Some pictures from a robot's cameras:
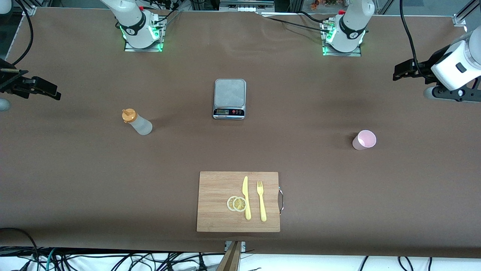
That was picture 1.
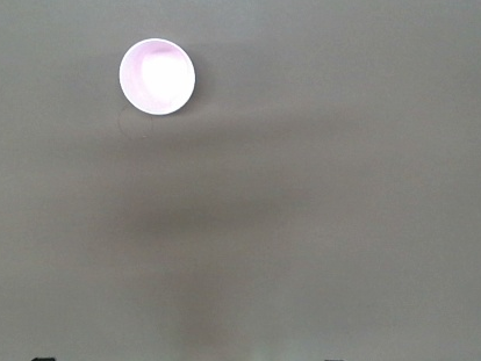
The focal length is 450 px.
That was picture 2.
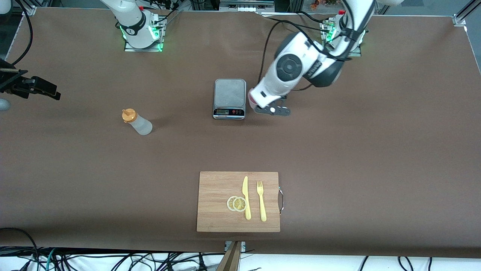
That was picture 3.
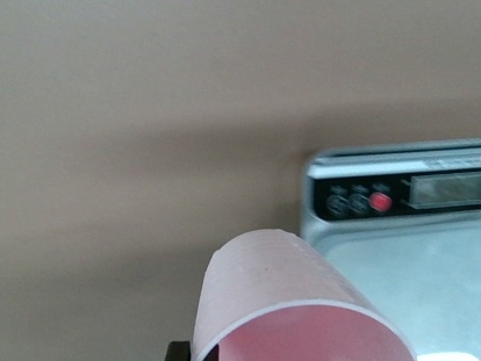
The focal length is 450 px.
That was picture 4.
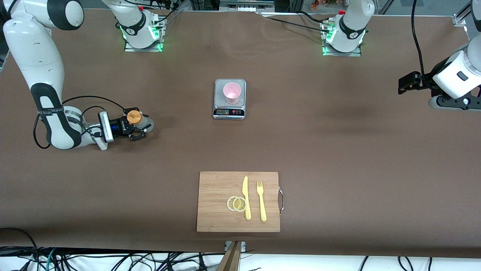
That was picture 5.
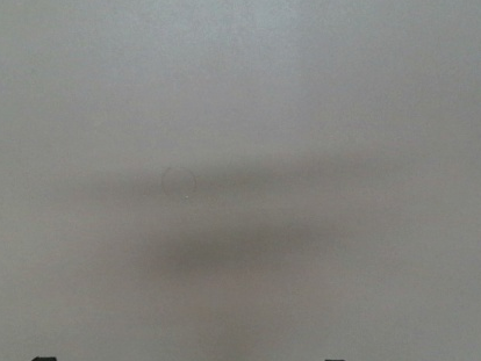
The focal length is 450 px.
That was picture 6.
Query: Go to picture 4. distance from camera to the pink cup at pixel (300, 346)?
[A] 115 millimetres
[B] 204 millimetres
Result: B
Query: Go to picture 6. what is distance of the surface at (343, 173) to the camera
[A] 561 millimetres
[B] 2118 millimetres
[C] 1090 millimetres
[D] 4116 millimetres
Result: A
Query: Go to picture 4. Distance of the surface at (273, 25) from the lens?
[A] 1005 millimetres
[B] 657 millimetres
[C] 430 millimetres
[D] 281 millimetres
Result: D
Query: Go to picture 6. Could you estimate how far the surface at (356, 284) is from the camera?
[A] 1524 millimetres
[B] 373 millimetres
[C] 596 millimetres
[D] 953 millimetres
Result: C
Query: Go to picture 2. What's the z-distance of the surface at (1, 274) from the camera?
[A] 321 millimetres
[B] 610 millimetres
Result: B
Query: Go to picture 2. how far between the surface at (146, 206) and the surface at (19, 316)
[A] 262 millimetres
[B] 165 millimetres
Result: A
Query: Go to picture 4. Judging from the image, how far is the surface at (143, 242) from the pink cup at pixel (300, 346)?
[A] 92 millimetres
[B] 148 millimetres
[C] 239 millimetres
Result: B
